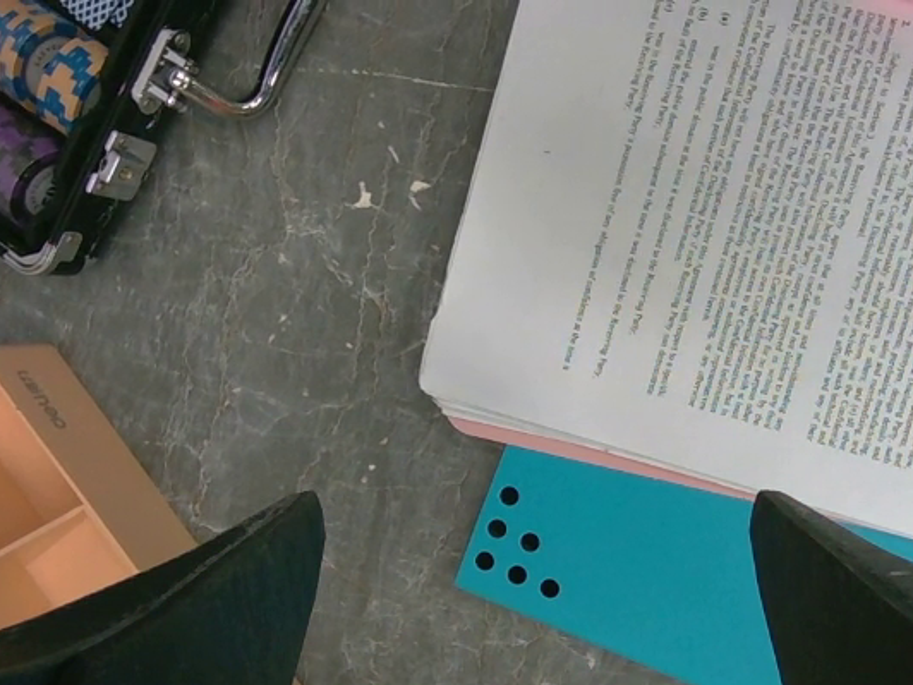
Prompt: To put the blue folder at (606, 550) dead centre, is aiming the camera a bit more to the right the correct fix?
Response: yes

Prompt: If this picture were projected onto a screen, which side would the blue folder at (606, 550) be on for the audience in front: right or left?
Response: right

